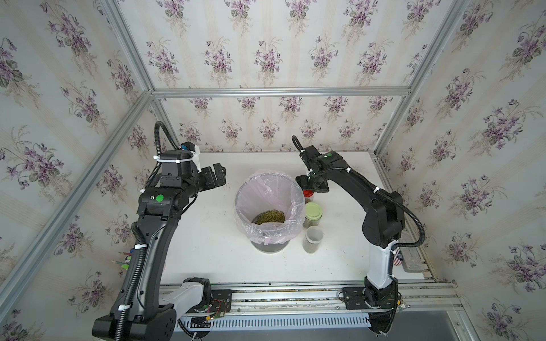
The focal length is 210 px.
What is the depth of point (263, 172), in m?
0.780
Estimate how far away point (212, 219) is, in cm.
96.7
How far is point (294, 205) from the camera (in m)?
0.694
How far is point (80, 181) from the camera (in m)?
0.605
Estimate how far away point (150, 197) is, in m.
0.428
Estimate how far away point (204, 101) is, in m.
1.027
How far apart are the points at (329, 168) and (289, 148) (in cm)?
65.3
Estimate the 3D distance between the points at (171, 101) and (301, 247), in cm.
91.7
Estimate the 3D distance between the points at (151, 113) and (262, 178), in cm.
65.5
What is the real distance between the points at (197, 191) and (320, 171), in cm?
37.5
